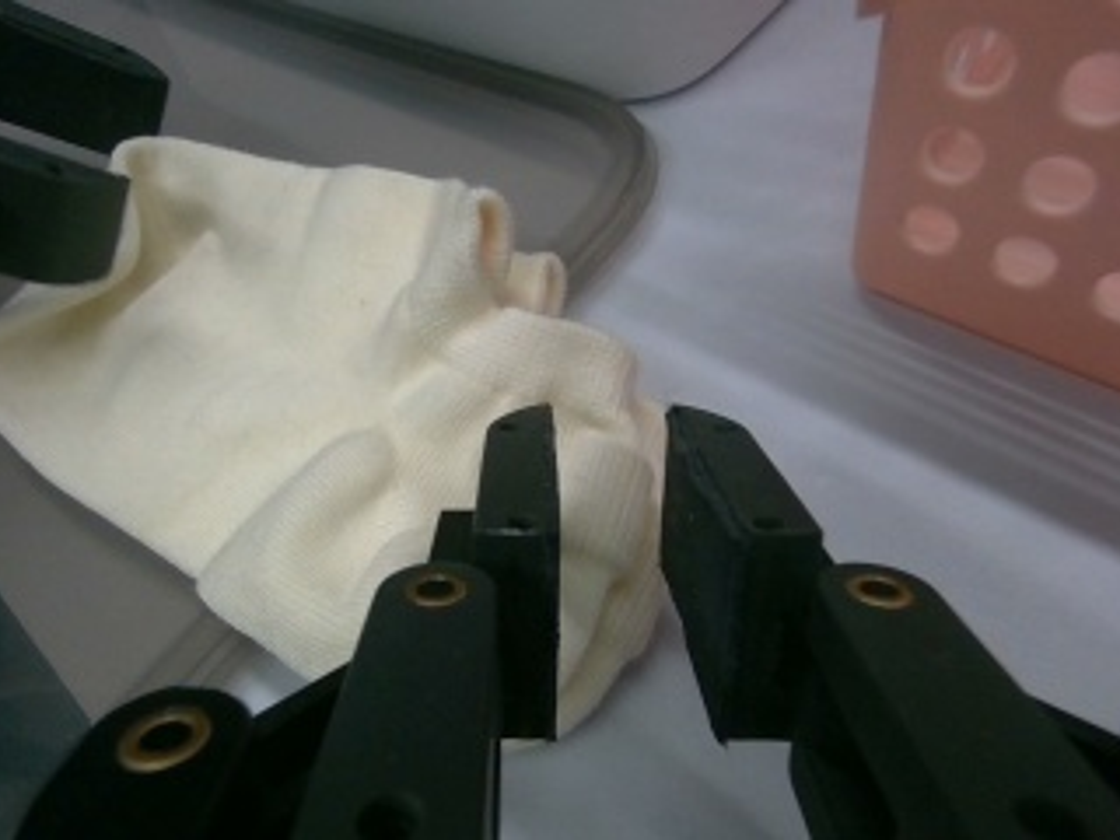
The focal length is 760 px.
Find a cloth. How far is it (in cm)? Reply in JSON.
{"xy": [253, 393], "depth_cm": 13.4}
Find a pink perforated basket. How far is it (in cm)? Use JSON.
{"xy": [1072, 197], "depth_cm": 10.7}
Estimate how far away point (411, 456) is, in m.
0.11
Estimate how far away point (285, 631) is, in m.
0.10
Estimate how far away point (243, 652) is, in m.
0.12
